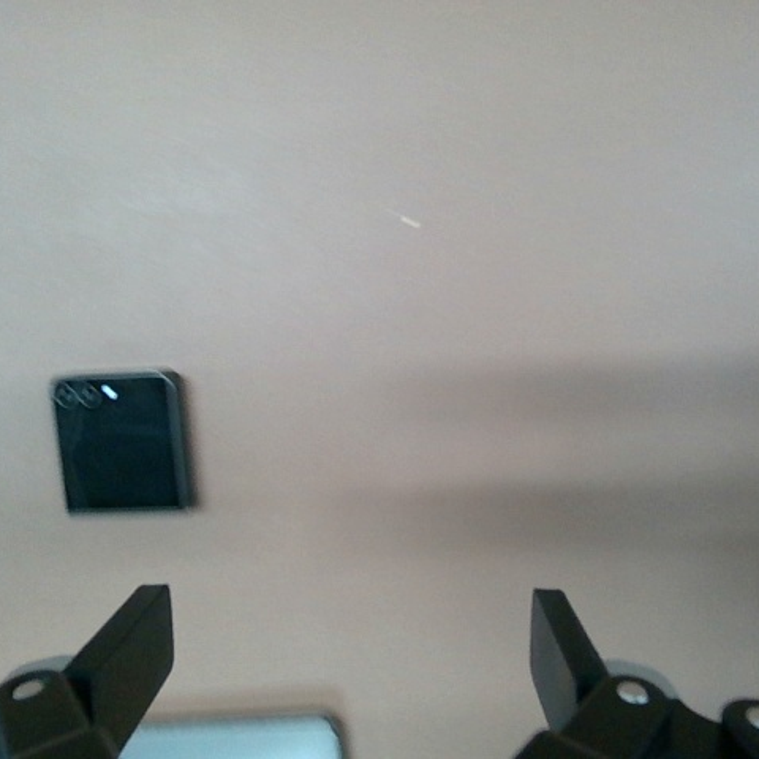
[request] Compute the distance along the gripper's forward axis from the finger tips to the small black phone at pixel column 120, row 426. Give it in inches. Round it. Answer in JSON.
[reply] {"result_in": 8}
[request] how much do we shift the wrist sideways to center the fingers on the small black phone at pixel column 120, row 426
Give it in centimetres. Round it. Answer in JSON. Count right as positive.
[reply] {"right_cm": -15}
